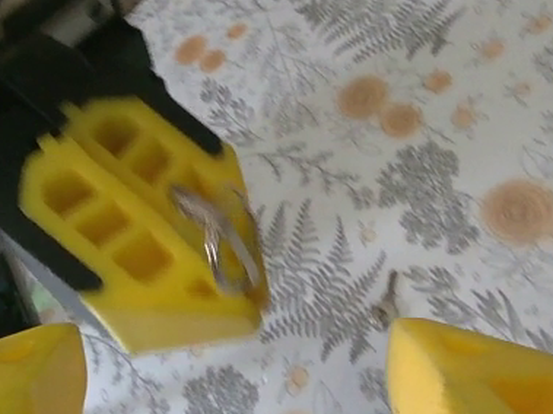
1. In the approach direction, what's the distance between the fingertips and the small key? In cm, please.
Approximately 19.7 cm.
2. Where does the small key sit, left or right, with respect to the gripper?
Pretty sure it's right.
